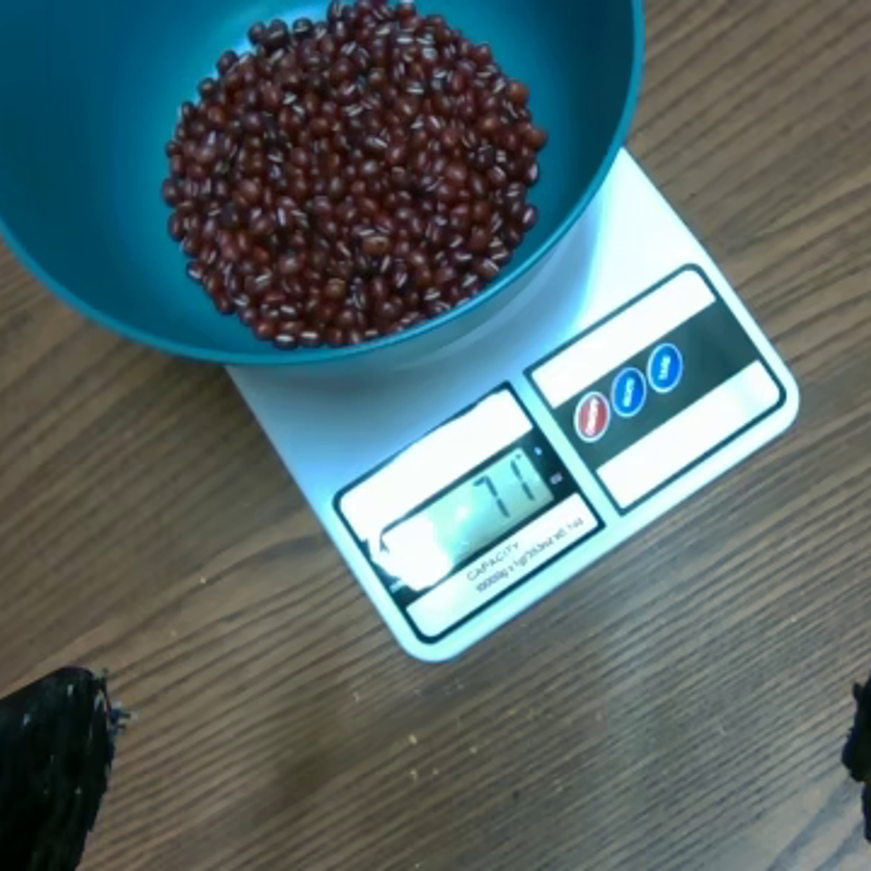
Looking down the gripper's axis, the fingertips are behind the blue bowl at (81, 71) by 17.3 cm.
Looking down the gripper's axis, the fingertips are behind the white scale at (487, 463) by 15.0 cm.
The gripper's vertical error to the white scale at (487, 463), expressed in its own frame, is 4.5 cm down.
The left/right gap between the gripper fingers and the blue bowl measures 11.7 cm left.
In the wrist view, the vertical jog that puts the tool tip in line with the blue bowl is 6.8 cm up.
